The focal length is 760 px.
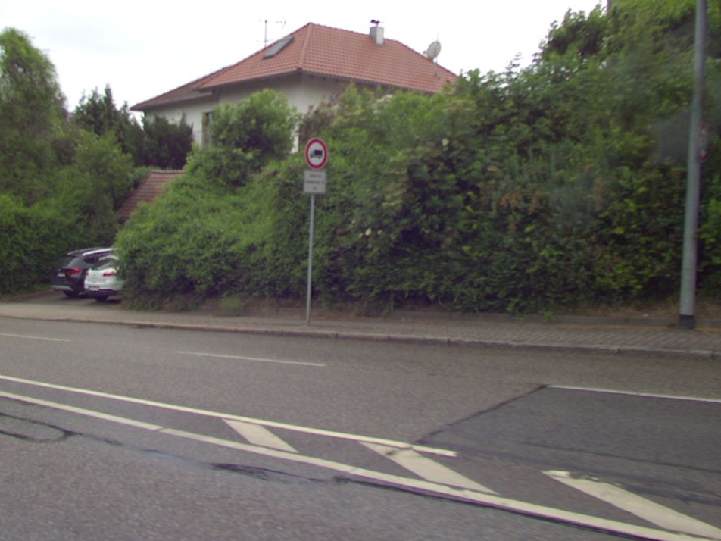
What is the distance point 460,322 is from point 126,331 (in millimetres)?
7715

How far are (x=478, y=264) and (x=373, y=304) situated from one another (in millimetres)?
2473

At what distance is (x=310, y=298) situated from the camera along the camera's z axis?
584 inches

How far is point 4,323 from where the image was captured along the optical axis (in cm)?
2037

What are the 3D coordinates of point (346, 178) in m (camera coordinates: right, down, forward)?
(-0.35, -2.05, 17.37)

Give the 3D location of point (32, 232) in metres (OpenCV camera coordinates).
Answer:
(-12.15, -1.35, 26.57)

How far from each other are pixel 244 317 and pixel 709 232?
31.7 feet

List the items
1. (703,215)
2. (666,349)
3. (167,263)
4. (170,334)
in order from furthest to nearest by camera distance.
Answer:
(167,263) → (170,334) → (703,215) → (666,349)

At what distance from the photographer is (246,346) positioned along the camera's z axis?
13.5 meters

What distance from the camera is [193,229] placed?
18.6 m

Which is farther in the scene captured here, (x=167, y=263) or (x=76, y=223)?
(x=76, y=223)

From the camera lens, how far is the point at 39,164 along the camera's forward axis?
29.5 m

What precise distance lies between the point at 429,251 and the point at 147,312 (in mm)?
8321

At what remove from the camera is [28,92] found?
95.5 feet

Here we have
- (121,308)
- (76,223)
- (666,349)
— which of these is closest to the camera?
(666,349)

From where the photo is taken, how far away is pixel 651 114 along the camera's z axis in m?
12.6

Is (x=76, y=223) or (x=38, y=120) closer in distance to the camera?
(x=76, y=223)

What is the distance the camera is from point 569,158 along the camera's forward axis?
14409 millimetres

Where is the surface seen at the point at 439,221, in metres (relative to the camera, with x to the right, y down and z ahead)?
(1.42, -0.89, 14.41)

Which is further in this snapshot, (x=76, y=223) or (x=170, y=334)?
(x=76, y=223)

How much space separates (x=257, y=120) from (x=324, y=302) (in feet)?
25.2

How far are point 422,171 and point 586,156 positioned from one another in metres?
2.75

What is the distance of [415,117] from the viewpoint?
17.0 meters
